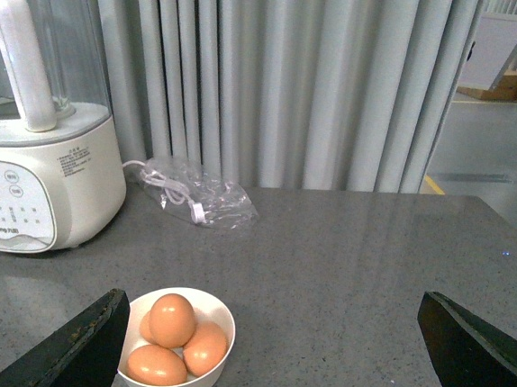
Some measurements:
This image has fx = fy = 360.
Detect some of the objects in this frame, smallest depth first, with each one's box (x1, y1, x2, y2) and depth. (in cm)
- brown egg: [127, 345, 187, 386]; 31.2 cm
- brown egg: [149, 293, 196, 348]; 31.7 cm
- brown egg: [183, 321, 228, 377]; 32.8 cm
- brown egg: [140, 311, 156, 344]; 36.4 cm
- gray curtain: [98, 0, 483, 193]; 62.5 cm
- clear plastic bag: [124, 157, 258, 229]; 65.8 cm
- white cable: [122, 160, 205, 224]; 66.0 cm

